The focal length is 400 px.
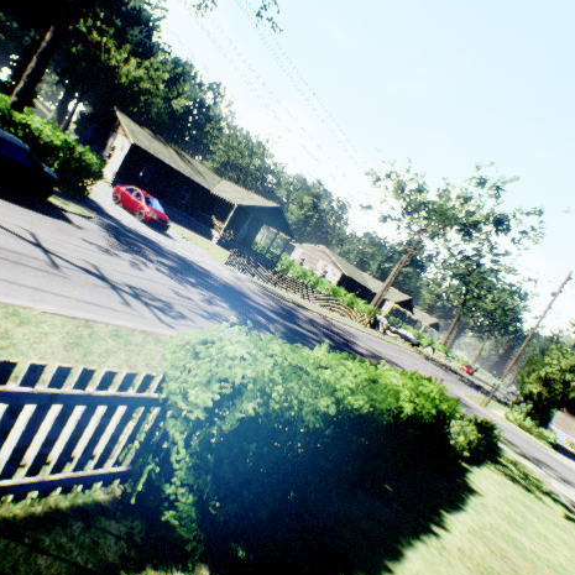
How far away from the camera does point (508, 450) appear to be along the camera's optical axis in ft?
62.4

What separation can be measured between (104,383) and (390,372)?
5.54 meters

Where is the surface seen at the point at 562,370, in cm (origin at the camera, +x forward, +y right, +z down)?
(3046, 1913, 571)

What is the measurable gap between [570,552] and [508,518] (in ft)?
5.89

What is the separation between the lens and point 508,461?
17073mm

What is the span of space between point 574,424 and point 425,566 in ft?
144

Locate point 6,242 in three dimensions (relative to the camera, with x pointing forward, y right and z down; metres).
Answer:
(7.85, -6.02, -0.96)

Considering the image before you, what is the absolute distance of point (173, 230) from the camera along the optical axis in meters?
29.0

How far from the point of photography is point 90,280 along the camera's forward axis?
8744 millimetres

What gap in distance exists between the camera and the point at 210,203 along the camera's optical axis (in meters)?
42.2

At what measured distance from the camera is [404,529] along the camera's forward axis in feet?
21.5

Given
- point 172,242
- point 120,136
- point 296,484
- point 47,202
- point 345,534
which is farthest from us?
point 120,136

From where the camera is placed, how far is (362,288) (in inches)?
2752

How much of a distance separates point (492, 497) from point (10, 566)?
451 inches

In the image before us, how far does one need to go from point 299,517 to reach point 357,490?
78.3 inches

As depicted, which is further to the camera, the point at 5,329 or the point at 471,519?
the point at 471,519

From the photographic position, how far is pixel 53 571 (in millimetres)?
2790

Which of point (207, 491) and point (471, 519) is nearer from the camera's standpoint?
point (207, 491)

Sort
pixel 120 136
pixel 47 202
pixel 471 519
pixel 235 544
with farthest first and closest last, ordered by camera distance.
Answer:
1. pixel 120 136
2. pixel 47 202
3. pixel 471 519
4. pixel 235 544

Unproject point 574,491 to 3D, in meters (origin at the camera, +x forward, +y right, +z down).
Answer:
(18.91, 12.17, 8.69)

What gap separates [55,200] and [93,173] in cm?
403

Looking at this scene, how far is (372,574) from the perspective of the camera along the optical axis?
16.5ft
